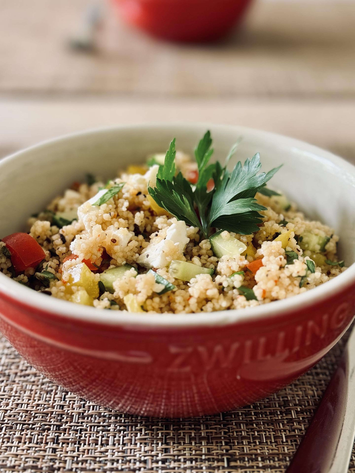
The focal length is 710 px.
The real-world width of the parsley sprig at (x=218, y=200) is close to 5.1 centimetres.
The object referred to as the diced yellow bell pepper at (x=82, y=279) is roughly 1.5 centimetres long.
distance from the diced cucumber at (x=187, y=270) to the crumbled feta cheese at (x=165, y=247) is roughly 1.3 centimetres
